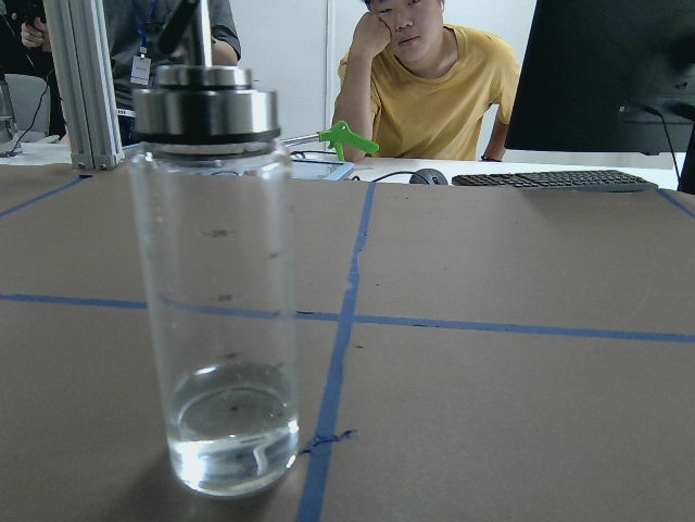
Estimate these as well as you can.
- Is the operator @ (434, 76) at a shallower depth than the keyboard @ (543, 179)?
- No.
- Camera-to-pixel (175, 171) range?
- Approximately 16.5 cm.
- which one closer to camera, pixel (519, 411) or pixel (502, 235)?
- Pixel (519, 411).
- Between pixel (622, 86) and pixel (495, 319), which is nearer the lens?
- Pixel (495, 319).
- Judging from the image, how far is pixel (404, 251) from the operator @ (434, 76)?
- Approximately 98.5 cm.
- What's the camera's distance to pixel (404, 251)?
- Approximately 48.6 cm.
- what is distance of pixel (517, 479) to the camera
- Approximately 23.1 cm.
